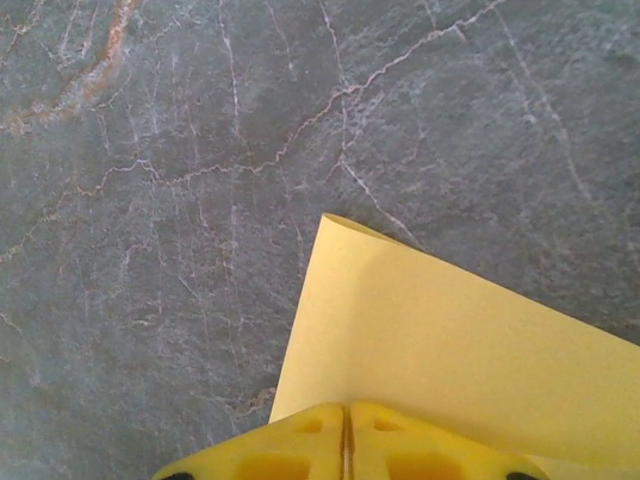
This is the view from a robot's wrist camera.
The range from the camera to pixel (474, 129) is 7.3 cm.
From the look of it, pixel (260, 200) is 10.4 cm from the camera.
The distance from the camera to pixel (120, 88) is 13.5 cm.
The camera is separated from pixel (569, 325) by 6.6 cm.
